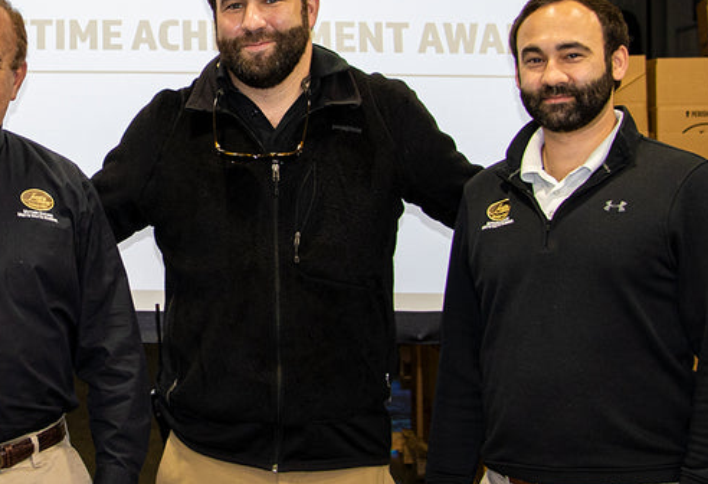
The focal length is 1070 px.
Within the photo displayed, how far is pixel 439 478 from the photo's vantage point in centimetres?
195

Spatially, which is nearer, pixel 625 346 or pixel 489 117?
pixel 625 346

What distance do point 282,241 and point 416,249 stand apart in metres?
0.72

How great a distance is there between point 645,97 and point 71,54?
3.43 metres

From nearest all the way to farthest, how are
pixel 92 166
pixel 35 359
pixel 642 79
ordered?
pixel 35 359, pixel 92 166, pixel 642 79

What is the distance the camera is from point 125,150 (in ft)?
6.57

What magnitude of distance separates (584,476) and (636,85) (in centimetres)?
370

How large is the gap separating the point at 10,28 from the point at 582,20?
982 millimetres

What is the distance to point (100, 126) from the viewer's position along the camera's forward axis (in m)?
2.48

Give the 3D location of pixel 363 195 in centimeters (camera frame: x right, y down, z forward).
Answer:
(2, -9, 195)

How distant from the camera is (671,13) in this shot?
461 inches

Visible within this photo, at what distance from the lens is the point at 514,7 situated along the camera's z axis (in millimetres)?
2559

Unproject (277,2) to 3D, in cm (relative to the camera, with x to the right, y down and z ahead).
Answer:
(-14, -43, 188)

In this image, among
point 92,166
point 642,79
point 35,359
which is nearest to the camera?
point 35,359

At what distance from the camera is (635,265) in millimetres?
1766

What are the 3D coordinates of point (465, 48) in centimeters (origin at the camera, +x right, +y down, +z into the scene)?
(26, -46, 254)

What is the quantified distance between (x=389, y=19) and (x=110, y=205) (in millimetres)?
903

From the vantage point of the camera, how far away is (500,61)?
2.55m

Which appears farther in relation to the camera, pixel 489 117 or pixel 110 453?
pixel 489 117

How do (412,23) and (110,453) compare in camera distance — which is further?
(412,23)

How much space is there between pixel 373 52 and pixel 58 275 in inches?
41.5

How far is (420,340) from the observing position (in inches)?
101

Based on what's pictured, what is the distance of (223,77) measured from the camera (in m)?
1.97
